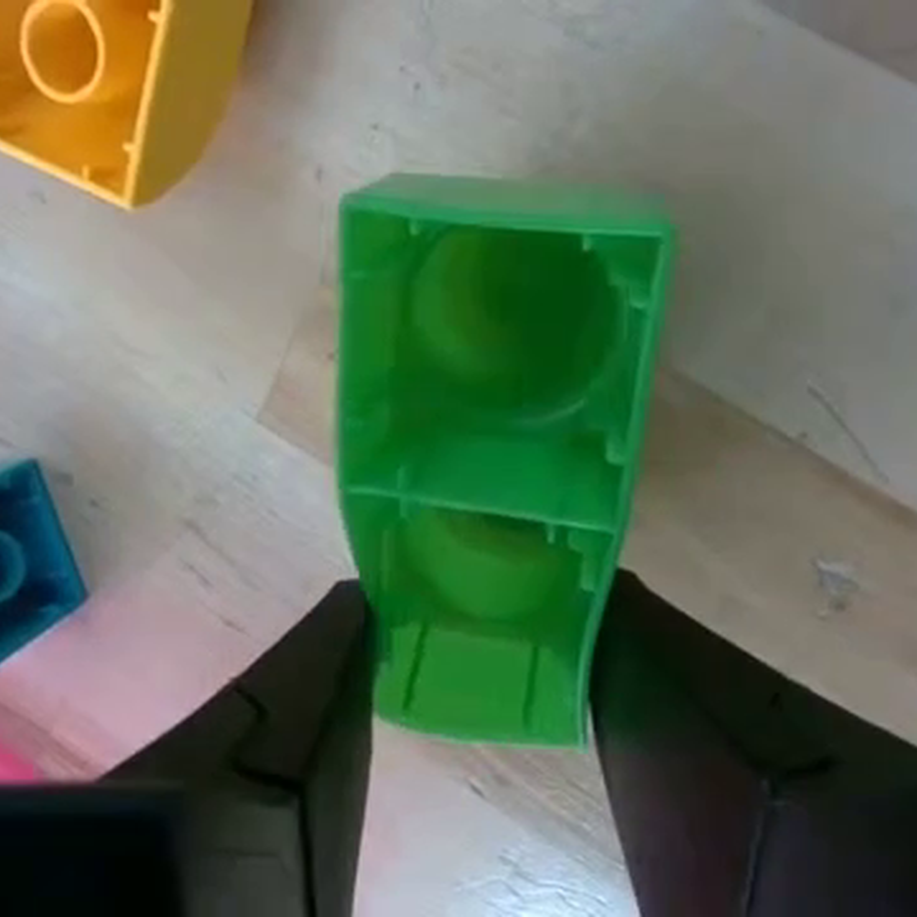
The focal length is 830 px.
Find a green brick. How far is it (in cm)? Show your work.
Location: (495, 447)
Edge pixels: (338, 449), (638, 473)
Span in the image = sqrt((638 - 338)^2 + (473 - 449)^2) = 301 px
Physical span: about 3.1 cm
Depth = focal length * physical span / span in the image = 830 * 3.1 / 301 = 8.5 cm
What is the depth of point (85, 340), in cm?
14.7
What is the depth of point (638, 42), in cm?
10.4
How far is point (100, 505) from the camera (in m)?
0.159
